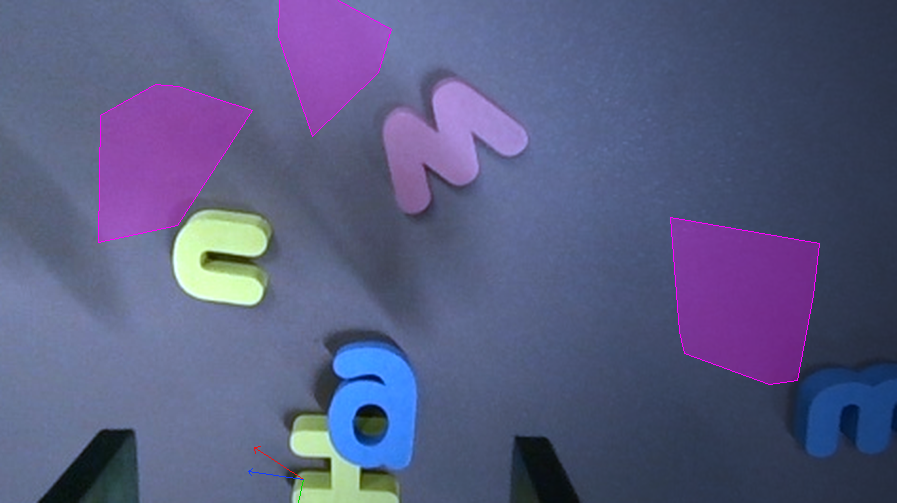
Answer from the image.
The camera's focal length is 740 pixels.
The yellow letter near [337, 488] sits 54 millimetres from the gripper's fingertips.
